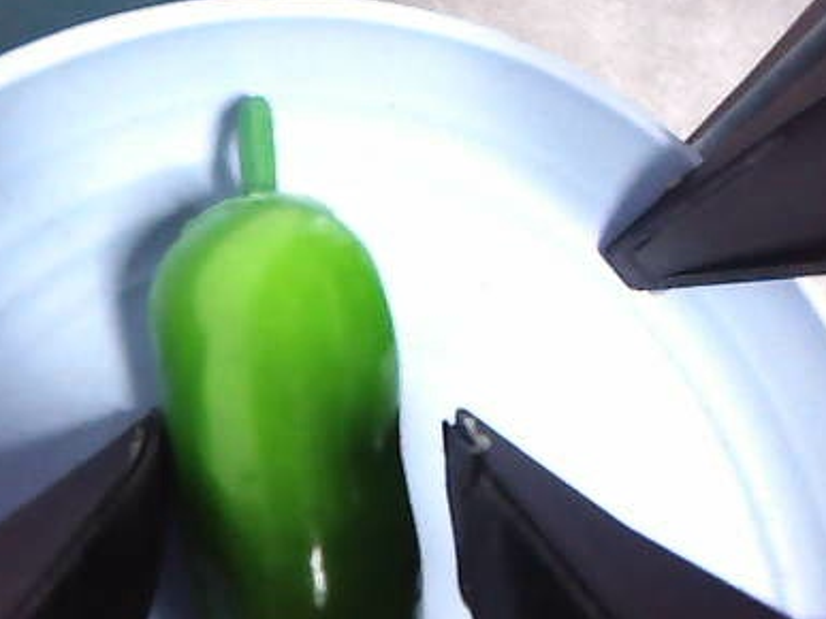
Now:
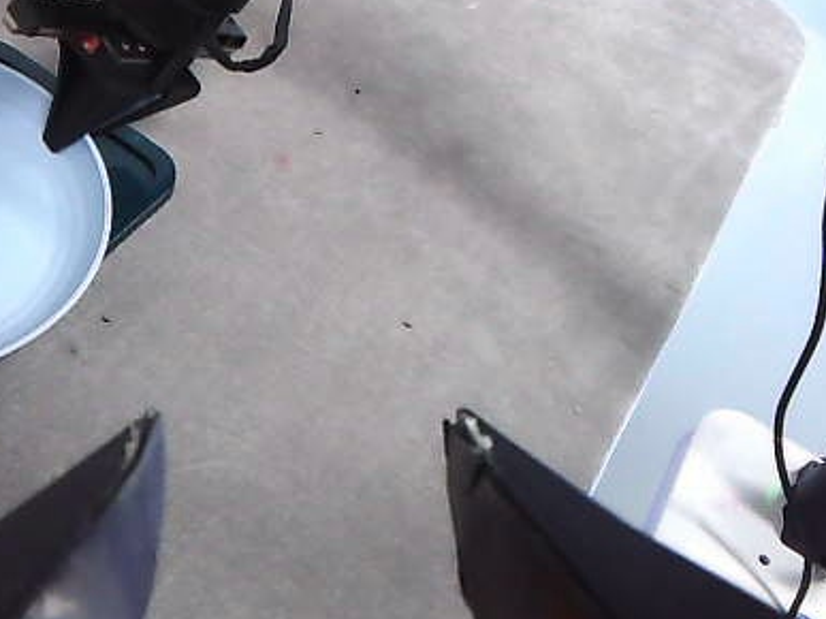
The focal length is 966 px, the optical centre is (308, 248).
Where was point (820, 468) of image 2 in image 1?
out of view
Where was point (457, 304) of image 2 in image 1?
hidden
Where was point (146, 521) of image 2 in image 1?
on the gripper
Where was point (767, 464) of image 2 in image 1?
out of view
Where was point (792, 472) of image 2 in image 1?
out of view
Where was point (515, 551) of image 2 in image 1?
on the gripper
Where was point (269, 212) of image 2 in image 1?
hidden
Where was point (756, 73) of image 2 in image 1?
out of view
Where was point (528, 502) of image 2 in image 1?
on the gripper
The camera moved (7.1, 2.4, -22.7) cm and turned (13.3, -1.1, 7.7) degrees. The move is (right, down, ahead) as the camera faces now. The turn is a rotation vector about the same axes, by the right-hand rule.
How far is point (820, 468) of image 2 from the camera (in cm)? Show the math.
Match in image 1: out of view, so can't triangulate
Depth ≈ 49.7 cm
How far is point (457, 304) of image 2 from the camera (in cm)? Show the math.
Match in image 1: hidden, so can't triangulate
Depth ≈ 56.1 cm
